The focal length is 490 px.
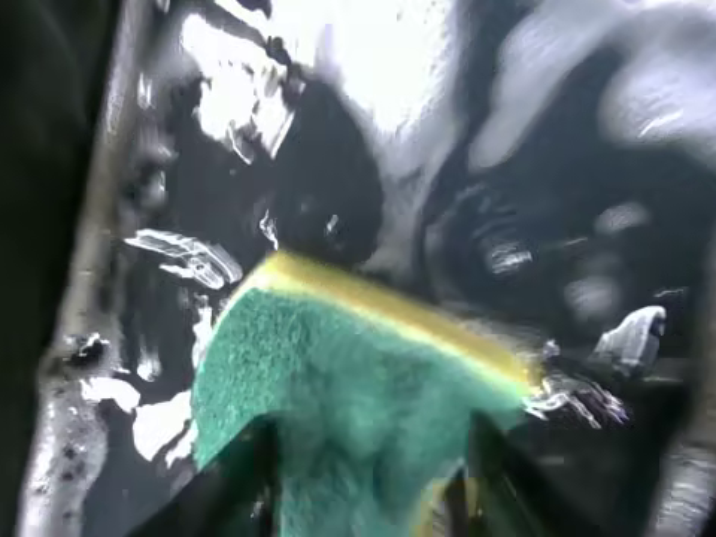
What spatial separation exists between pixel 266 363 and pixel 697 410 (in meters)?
0.11

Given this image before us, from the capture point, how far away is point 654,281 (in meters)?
0.11

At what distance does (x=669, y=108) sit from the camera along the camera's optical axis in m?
0.10

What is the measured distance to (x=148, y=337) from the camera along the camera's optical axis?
131 mm

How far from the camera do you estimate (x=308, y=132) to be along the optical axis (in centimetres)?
11.6

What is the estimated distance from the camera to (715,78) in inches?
4.01

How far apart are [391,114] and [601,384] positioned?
0.274 feet

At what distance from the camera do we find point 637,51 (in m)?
0.10

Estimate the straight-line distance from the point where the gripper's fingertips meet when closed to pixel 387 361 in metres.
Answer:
0.02

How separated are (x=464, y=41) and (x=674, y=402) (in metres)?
0.10

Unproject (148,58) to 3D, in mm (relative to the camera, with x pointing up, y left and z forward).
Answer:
(50, 50, 117)

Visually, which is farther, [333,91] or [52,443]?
[52,443]

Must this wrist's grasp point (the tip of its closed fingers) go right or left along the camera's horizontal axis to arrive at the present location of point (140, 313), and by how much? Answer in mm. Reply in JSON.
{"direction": "left", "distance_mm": 60}

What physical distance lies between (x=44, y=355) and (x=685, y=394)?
0.17m

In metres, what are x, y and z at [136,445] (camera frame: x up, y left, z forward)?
(-0.049, 0.062, 0.136)

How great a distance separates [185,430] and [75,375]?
0.112 ft

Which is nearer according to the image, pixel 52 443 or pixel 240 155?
pixel 240 155

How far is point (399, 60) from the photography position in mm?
111

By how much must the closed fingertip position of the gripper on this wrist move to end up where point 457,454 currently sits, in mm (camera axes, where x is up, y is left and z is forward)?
(-7, -20, 10)

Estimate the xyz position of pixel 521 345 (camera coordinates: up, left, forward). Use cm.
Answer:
(-1.9, -4.1, 11.9)

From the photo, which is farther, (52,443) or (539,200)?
(52,443)

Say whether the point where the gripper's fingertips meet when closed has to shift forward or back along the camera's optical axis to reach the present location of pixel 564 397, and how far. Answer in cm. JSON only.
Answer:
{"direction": "forward", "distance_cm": 2.3}

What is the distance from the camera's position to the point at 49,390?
13.6 cm

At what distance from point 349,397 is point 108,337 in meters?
0.07

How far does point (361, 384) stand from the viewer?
10.4 centimetres
